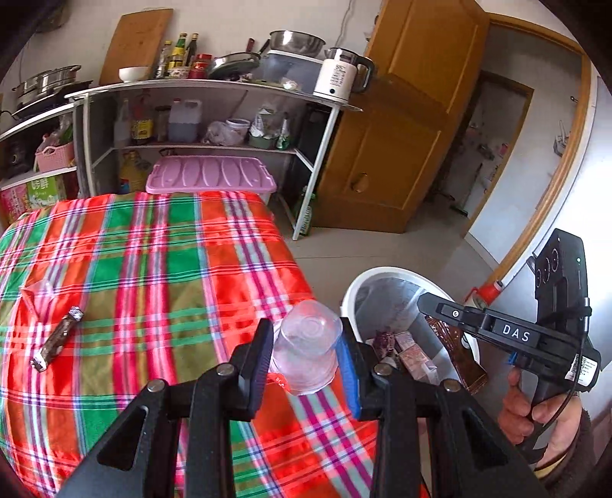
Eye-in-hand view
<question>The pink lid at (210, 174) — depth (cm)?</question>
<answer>86.9</answer>
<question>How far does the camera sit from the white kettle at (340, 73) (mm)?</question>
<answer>665</answer>
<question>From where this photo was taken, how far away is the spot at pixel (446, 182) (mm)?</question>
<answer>2588</answer>
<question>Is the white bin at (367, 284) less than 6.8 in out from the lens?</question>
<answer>no</answer>
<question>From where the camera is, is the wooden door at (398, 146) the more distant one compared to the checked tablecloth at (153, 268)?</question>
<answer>yes</answer>
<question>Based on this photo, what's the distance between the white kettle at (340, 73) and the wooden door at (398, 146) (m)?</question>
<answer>0.605</answer>
